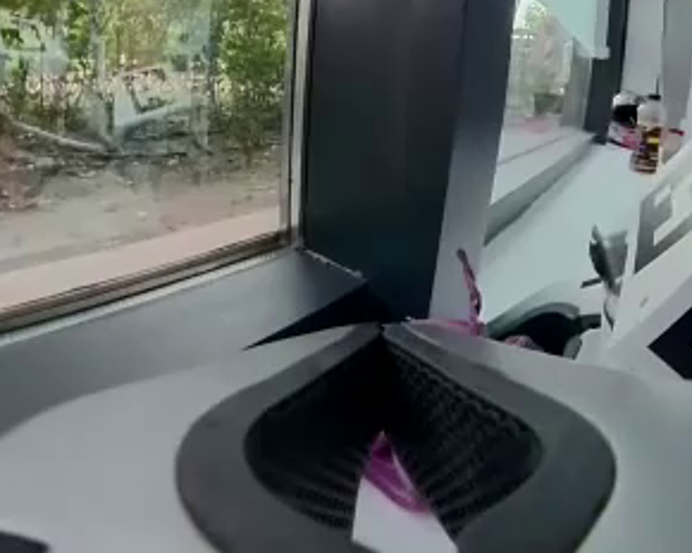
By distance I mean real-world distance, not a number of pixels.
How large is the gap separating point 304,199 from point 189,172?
3.25 inches

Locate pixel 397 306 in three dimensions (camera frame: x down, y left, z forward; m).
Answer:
(0.019, -0.032, 0.233)

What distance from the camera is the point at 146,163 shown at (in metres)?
0.19

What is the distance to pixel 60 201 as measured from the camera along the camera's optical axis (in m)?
0.17

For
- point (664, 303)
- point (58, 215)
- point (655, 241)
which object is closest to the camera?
point (664, 303)

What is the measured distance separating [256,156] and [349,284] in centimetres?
11.0

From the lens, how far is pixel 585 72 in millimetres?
1109

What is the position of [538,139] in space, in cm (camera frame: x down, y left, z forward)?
(-30.6, -46.5, 75.2)

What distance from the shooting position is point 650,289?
0.08 metres

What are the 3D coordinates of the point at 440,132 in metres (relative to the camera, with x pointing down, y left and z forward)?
(-0.071, -0.048, 0.167)

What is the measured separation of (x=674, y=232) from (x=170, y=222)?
0.821 feet

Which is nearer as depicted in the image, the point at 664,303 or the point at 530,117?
the point at 664,303

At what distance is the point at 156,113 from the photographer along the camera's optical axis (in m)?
0.18

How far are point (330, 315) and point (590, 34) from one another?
154.0 cm

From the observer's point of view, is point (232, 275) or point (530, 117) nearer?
point (232, 275)

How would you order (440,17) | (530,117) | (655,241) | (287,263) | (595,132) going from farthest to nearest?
1. (595,132)
2. (530,117)
3. (287,263)
4. (440,17)
5. (655,241)

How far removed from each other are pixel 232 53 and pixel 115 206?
11.9cm

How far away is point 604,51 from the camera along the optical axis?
3.664 ft

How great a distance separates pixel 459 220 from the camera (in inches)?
7.97

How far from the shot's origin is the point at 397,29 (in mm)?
158

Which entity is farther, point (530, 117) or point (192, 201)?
point (530, 117)

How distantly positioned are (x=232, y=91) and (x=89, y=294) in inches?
5.98

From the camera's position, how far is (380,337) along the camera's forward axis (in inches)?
4.26
